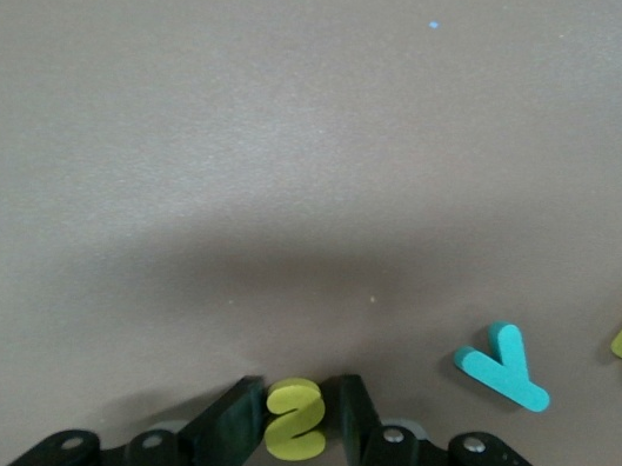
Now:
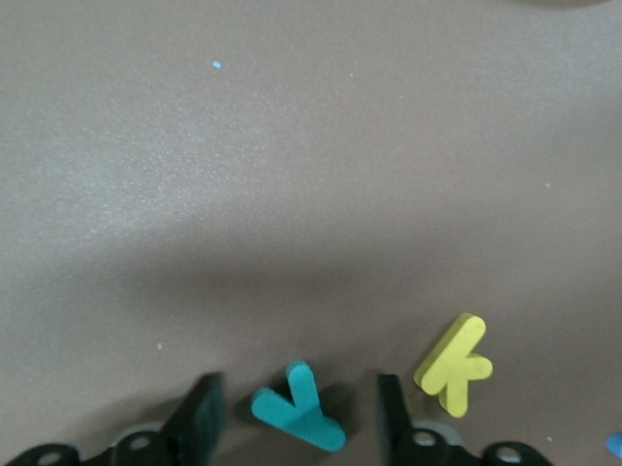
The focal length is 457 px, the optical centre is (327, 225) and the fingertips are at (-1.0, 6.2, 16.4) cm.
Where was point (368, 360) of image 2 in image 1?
[570, 324]
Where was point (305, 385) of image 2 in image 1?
[513, 345]
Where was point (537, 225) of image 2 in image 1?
out of view
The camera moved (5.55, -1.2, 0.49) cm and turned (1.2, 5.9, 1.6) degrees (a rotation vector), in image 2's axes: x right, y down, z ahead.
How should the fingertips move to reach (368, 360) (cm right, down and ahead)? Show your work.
Match in image 1: (570, 324)
Lens distortion: small
Corrected for the turn = (570, 324) rotated by (-1.2, -5.9, -1.6) degrees = (516, 323)
Disparity in x = 516 - 368 = 148 px
Pixels from centre = 516 - 327 = 189 px
Depth = (focal length · move right - pixels from centre · move ahead) / disparity = (457 · 5.55 - 189 · 0.49) / 148 = (2536.35 - 92.61) / 148 = 2443.74 / 148 = 16.5 cm
Right of the camera = (x - centre x) · depth / focal length = (368 - 327) · 16.5 / 457 = 1.5 cm
Down from the camera = (y - centre y) · depth / focal length = (360 - 225) · 16.5 / 457 = 4.9 cm
Offset = (right, down, depth) - fingertips = (1.5, 4.9, 16.5) - (-1.0, 6.2, 16.4) = (2.5, -1.3, 0.1) cm
Between the fingers? maybe
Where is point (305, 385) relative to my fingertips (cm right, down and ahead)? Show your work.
Match in image 1: (513, 345)
Lens distortion: small
Corrected for the turn = (513, 345) rotated by (-1.2, -5.9, -1.6) degrees = (464, 346)
Disparity in x = 464 - 305 = 159 px
Pixels from centre = 464 - 327 = 137 px
Depth = (focal length · move right - pixels from centre · move ahead) / disparity = (457 · 5.55 - 137 · 0.49) / 159 = (2536.35 - 67.13) / 159 = 2469.22 / 159 = 15.5 cm
Right of the camera = (x - centre x) · depth / focal length = (305 - 327) · 15.5 / 457 = -0.7 cm
Down from the camera = (y - centre y) · depth / focal length = (385 - 225) · 15.5 / 457 = 5.4 cm
Offset = (right, down, depth) - fingertips = (-0.7, 5.4, 15.5) - (-1.0, 6.2, 16.4) = (0.3, -0.8, -0.9) cm
Between the fingers? yes
